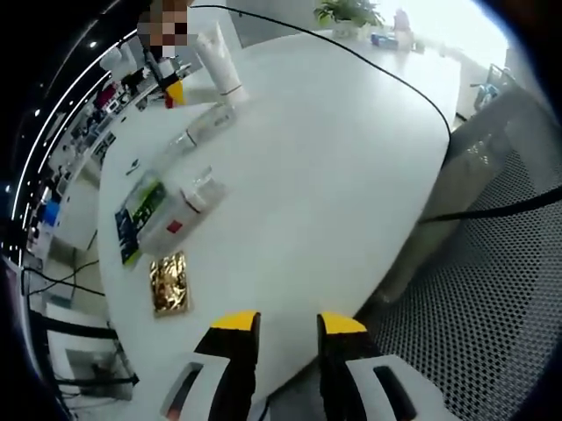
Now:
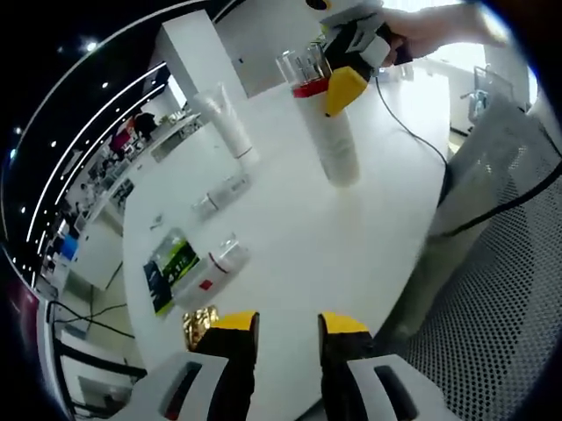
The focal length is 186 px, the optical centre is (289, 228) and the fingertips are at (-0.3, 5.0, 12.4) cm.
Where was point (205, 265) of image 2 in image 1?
[174, 203]
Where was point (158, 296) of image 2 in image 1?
[126, 244]
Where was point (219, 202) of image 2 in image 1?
[198, 138]
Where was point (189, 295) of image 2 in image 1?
[155, 239]
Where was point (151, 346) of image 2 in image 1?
[119, 302]
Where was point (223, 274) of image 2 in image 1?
[194, 213]
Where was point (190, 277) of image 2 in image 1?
[156, 219]
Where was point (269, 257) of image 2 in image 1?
[248, 194]
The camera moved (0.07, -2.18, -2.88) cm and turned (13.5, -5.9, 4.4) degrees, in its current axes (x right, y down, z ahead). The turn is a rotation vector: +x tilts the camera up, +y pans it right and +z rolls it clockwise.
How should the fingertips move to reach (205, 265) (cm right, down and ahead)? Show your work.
In image 1: (174, 203)
Lens distortion: too large to triangulate
Depth by eye ≈ 20.3 cm
Right of the camera ≈ -10.1 cm
Down from the camera ≈ 4.4 cm
From the fingertips = (right, down, depth) - fingertips = (-10.1, 4.4, 20.3) - (-0.3, 5.0, 12.4) = (-9.8, -0.6, 7.9) cm
Between the fingers? no
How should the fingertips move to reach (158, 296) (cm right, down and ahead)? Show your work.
In image 1: (126, 244)
Lens distortion: too large to triangulate
Depth by eye ≈ 23.0 cm
Right of the camera ≈ -21.1 cm
Down from the camera ≈ 10.9 cm
From the fingertips = (right, down, depth) - fingertips = (-21.1, 10.9, 23.0) - (-0.3, 5.0, 12.4) = (-20.8, 5.9, 10.6) cm
Between the fingers? no
